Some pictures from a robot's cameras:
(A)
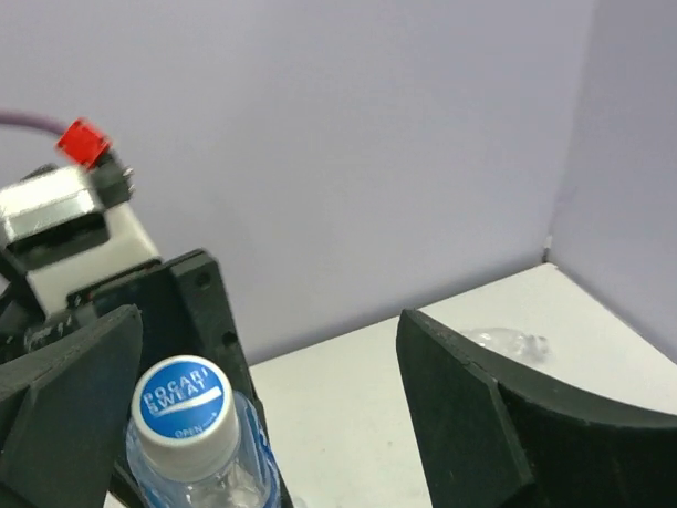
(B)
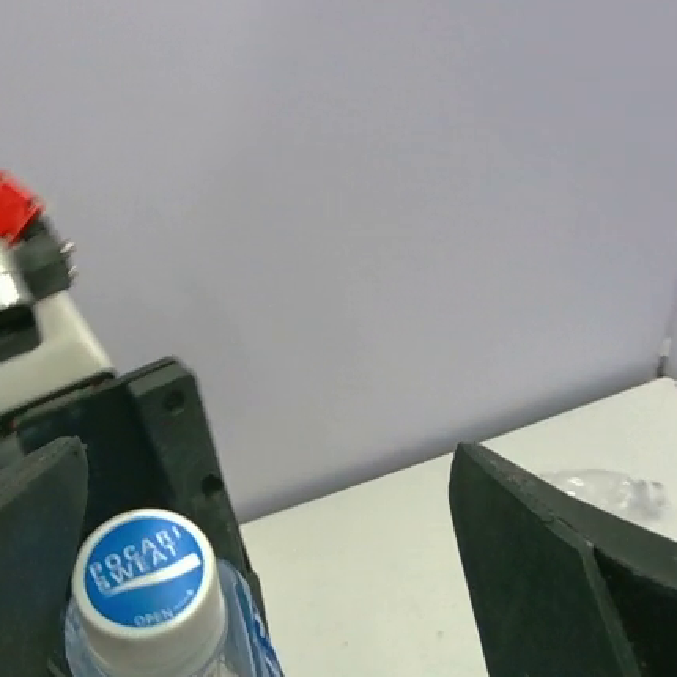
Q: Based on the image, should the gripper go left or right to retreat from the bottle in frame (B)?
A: right
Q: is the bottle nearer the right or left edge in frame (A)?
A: left
